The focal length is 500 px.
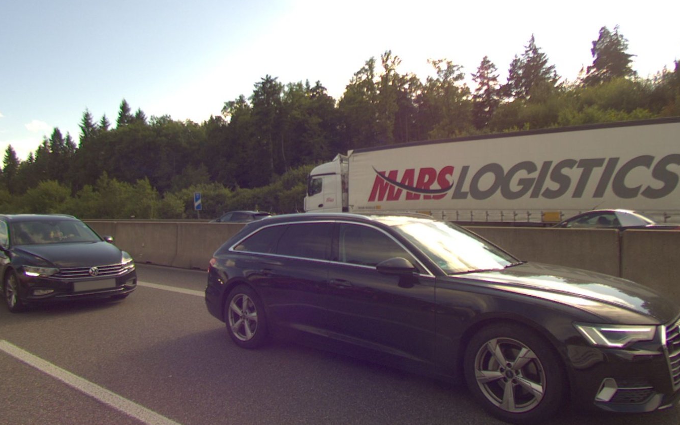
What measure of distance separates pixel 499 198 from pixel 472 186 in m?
1.13

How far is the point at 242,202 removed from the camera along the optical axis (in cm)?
5492

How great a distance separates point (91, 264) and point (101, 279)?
0.26 meters

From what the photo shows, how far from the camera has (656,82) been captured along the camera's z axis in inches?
2004

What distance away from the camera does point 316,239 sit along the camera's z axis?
17.3 feet

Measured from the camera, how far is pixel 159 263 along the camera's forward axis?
45.0ft

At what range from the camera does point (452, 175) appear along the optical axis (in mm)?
19754

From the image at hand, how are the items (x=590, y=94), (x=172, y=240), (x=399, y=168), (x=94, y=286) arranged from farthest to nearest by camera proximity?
1. (x=590, y=94)
2. (x=399, y=168)
3. (x=172, y=240)
4. (x=94, y=286)

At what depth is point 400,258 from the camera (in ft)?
17.6

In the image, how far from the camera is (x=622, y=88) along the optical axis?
5016 centimetres

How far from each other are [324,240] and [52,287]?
4.46m

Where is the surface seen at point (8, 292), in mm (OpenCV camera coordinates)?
(-5090, 1200, 7514)

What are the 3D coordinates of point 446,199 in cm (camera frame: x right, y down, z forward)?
(415, -50, 1989)

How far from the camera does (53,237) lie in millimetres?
8687

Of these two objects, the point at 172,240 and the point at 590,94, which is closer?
the point at 172,240

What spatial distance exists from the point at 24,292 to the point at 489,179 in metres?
15.7

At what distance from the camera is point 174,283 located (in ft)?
34.9

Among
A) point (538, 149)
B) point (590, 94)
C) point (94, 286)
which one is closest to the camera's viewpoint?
point (94, 286)

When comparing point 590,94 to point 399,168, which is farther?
point 590,94

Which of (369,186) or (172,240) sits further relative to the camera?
(369,186)

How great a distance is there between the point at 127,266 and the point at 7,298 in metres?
1.77

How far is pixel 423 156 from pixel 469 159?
194cm

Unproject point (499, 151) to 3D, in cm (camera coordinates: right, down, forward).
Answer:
(579, -214, 1863)
